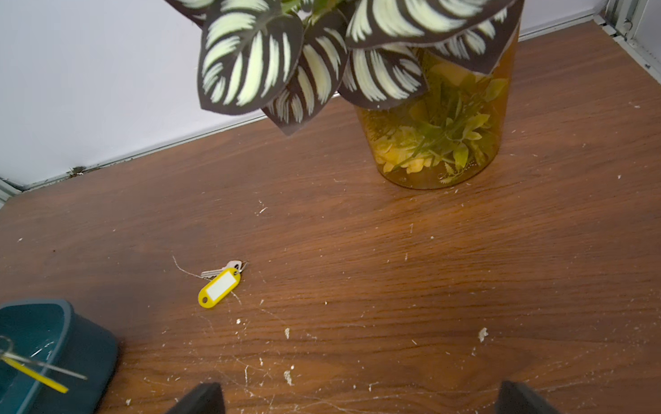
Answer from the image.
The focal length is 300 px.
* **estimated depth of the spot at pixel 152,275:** 0.401 metres
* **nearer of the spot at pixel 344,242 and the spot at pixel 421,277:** the spot at pixel 421,277
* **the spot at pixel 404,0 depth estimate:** 0.109 metres
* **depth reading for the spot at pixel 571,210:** 0.249 metres
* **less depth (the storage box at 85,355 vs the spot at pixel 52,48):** the storage box at 85,355
